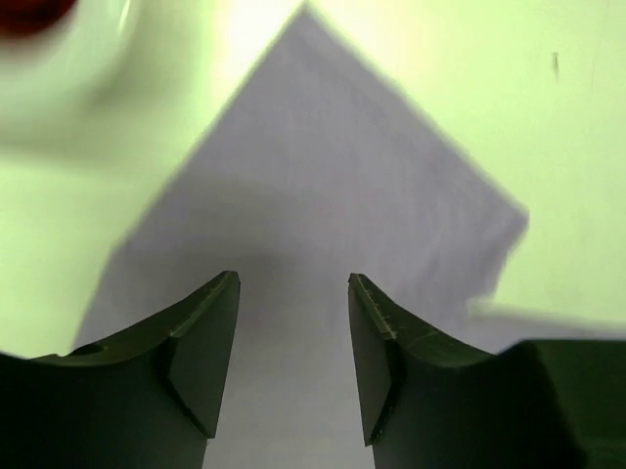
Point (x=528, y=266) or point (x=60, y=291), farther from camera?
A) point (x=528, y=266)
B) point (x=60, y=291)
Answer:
A
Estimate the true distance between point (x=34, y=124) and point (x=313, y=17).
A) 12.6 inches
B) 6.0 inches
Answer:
B
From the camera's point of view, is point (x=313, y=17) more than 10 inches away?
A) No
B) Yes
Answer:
A
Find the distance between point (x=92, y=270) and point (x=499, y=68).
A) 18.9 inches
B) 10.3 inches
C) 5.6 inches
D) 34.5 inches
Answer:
B
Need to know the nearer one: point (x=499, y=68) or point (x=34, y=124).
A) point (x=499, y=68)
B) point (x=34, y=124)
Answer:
B
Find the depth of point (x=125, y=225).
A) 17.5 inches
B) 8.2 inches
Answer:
B
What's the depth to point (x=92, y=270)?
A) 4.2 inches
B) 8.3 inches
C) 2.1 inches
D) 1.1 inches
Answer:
B
